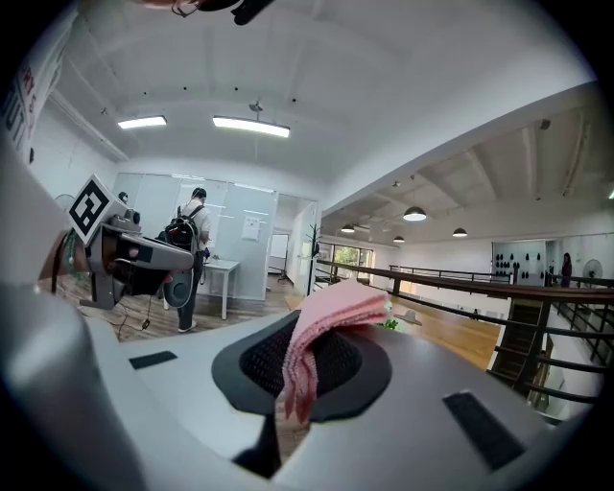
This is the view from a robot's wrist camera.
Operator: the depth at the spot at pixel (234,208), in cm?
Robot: 265.2 cm
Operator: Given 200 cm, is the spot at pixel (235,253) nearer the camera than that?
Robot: No
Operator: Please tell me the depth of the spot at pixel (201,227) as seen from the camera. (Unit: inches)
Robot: 49.6 in
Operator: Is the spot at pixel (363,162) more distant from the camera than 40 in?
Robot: Yes
